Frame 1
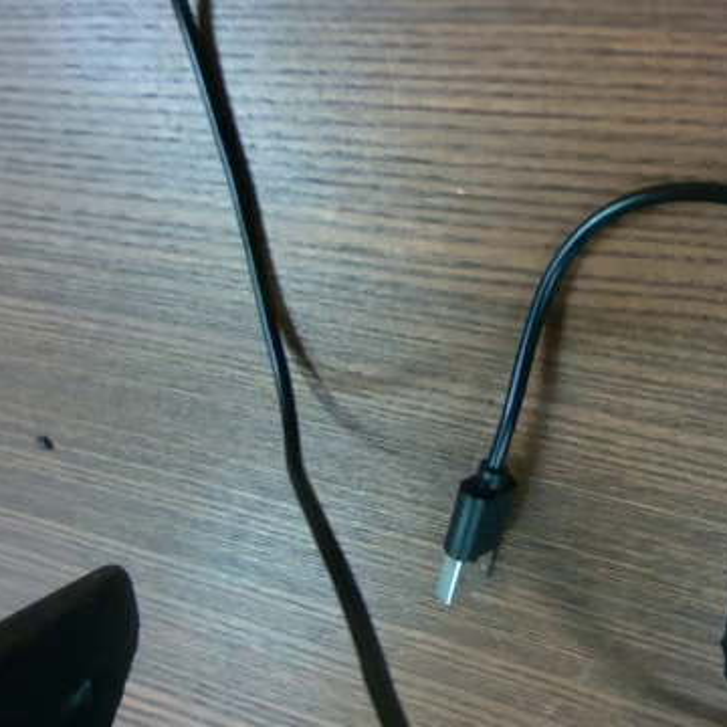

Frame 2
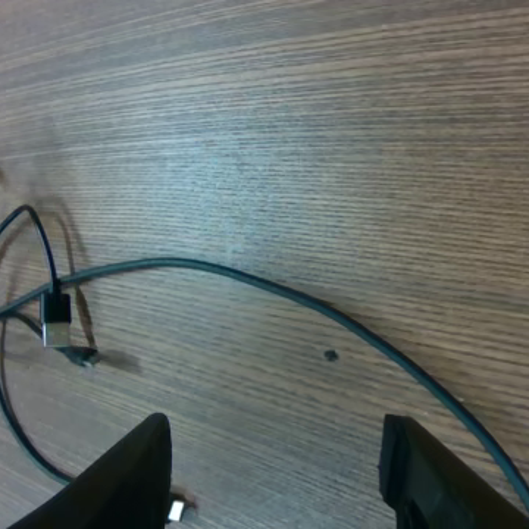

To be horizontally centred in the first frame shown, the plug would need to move left.
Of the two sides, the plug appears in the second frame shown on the left.
